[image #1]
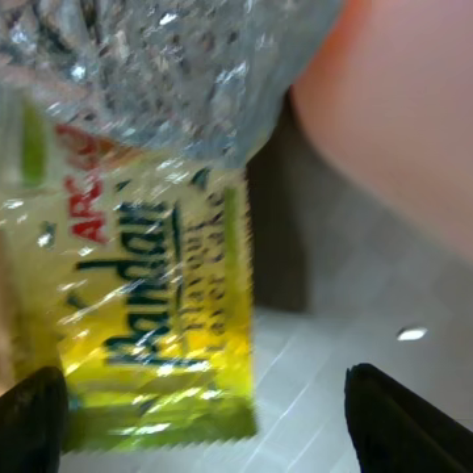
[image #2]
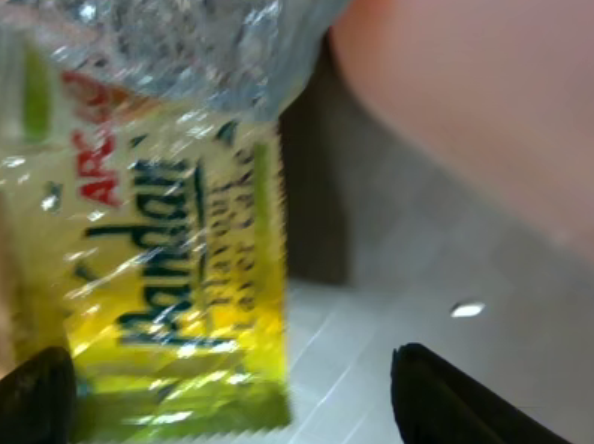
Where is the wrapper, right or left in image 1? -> left
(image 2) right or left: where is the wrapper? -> left
